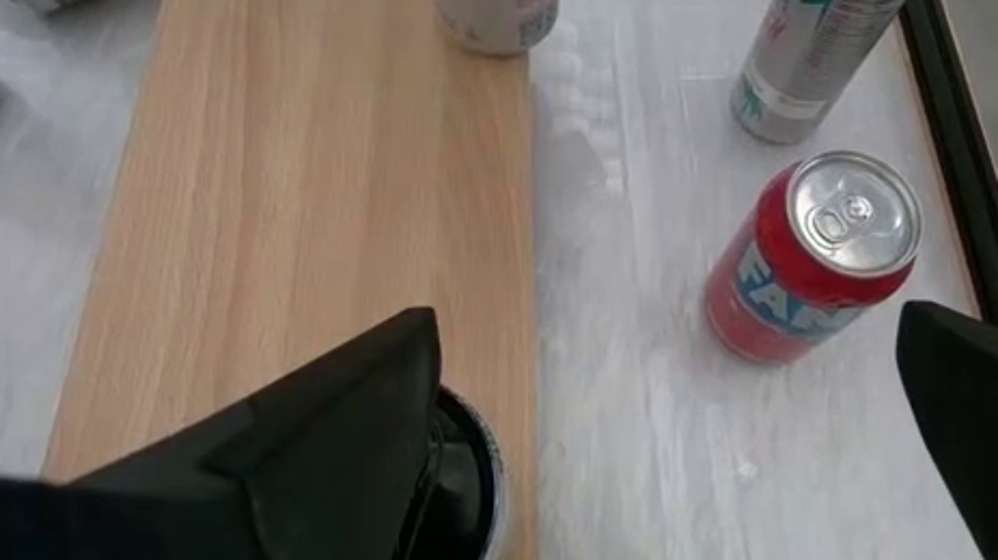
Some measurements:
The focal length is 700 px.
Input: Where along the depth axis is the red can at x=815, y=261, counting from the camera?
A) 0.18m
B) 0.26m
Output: B
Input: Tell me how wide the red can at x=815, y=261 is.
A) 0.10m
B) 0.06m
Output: B
